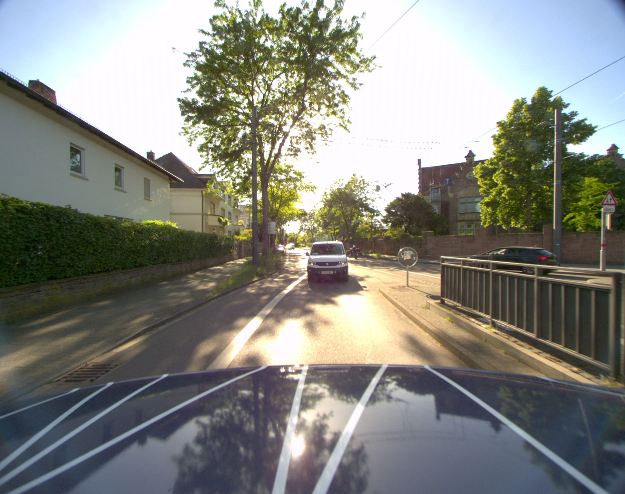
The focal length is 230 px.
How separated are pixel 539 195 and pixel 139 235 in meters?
31.8

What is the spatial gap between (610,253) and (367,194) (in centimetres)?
2804

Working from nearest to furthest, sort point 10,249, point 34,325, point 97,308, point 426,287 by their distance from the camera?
point 10,249, point 34,325, point 97,308, point 426,287

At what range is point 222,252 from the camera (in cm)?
1732

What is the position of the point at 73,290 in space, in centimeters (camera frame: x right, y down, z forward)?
(-565, 102, 536)

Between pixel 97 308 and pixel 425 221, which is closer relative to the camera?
pixel 97 308

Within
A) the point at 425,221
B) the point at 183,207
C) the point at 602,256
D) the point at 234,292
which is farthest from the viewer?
the point at 425,221

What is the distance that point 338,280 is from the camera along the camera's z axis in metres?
11.1

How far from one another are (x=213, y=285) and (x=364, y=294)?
584 centimetres

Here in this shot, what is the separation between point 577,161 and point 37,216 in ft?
103

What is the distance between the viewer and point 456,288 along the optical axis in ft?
13.9

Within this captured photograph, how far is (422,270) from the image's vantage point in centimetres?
1550

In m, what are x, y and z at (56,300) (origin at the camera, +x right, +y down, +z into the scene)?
(-5.64, 1.18, 4.98)

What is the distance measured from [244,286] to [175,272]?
3.49 metres

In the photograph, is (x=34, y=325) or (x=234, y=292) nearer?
(x=34, y=325)

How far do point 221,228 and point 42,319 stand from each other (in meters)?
26.8

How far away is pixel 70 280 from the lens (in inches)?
208

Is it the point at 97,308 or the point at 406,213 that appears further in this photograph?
the point at 406,213

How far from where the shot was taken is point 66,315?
5.10m

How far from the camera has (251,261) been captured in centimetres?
1704

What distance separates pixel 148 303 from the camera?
6348mm

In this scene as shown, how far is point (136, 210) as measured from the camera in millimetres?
14936

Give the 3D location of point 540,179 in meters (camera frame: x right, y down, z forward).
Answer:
(19.19, -5.69, 20.25)
